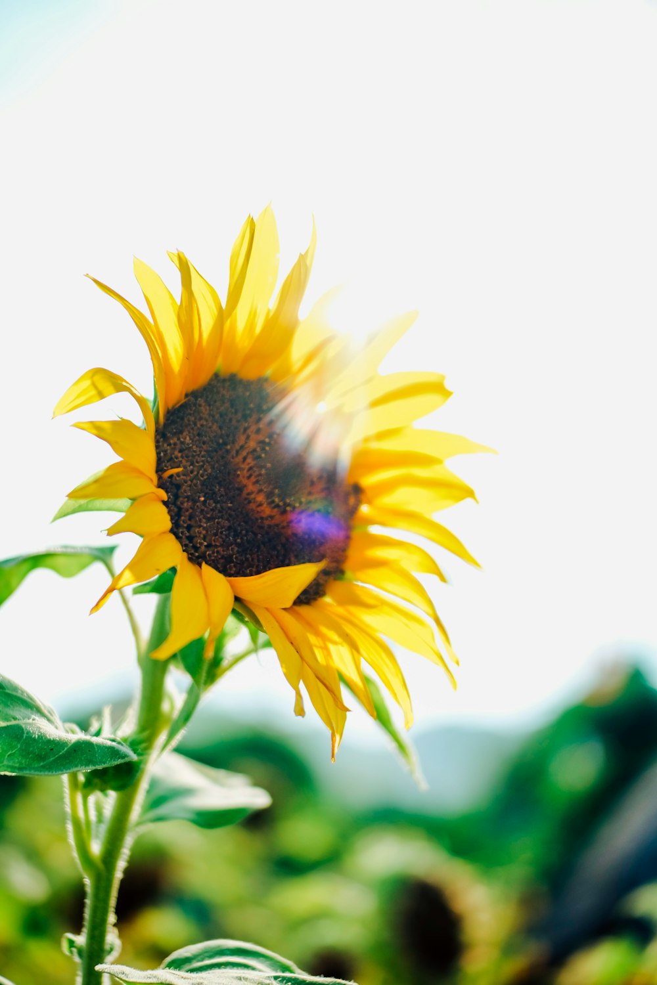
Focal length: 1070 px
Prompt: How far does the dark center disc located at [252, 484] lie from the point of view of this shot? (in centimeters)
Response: 44.1 cm

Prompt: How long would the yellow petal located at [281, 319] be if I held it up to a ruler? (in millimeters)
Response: 70 mm

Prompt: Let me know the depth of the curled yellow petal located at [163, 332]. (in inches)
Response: 16.3 in

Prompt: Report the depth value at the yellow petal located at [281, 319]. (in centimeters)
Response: 45.2 cm

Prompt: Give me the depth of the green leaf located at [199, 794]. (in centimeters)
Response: 47.5 cm

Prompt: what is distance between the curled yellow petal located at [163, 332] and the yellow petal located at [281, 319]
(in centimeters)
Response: 6.0 cm

